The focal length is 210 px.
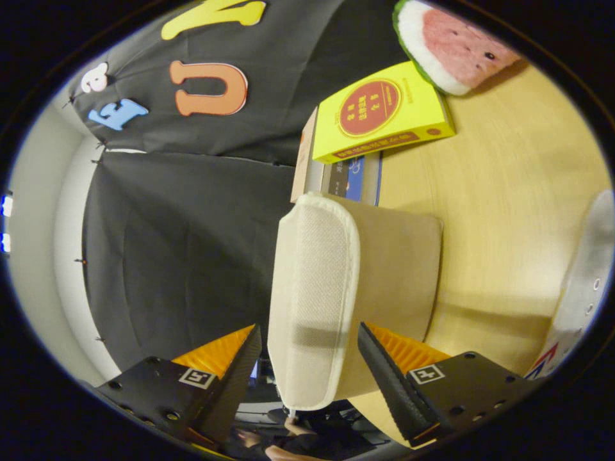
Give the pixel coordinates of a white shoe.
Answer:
[586,282]

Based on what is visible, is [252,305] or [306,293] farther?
[252,305]

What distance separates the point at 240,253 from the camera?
3.039 feet

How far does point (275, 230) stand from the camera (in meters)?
0.943

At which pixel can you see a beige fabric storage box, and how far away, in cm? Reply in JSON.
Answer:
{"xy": [403, 276], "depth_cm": 17.1}

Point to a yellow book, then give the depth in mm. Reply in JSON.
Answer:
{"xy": [384, 111], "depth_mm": 239}

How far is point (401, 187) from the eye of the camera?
0.294 metres

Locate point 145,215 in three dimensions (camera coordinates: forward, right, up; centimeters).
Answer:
(83.5, -85.9, 9.8)

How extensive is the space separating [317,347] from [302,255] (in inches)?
3.15

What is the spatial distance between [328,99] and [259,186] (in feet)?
2.057

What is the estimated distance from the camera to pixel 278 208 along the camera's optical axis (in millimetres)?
938

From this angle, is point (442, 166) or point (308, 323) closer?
point (308, 323)

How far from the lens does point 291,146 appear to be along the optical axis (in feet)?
2.596

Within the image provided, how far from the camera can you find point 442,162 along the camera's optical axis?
8.35 inches

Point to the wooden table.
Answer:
[512, 193]

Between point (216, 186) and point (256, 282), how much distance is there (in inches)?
22.18

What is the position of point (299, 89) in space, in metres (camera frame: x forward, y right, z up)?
(0.462, -0.027, 0.473)

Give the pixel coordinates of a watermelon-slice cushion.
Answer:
(448, 45)

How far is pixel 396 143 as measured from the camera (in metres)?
0.256

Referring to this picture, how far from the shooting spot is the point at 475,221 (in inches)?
6.30

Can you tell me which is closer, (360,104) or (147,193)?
(360,104)

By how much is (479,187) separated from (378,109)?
19.9 centimetres
